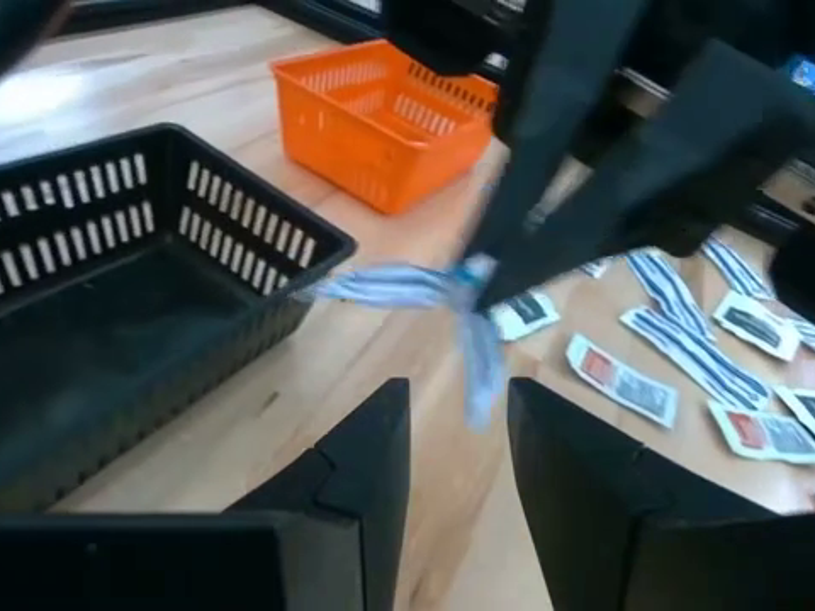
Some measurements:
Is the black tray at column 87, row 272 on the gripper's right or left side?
left
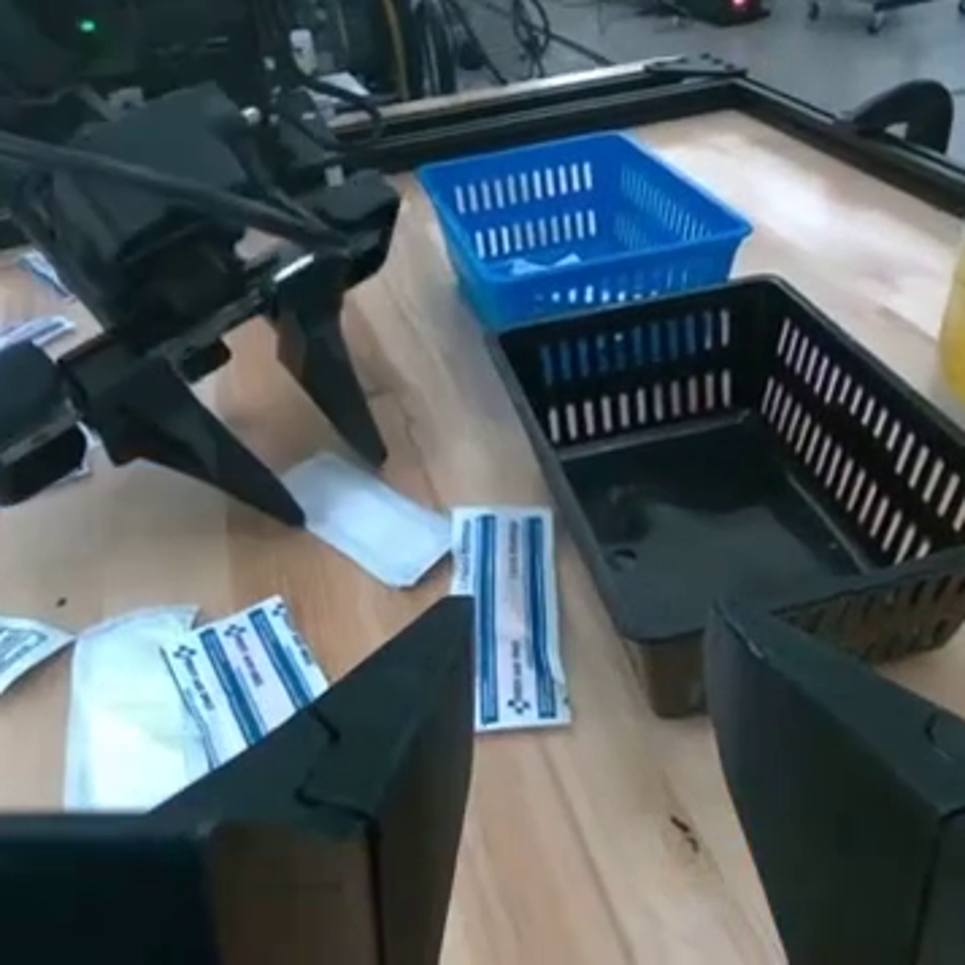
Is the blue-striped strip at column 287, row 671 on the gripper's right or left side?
left
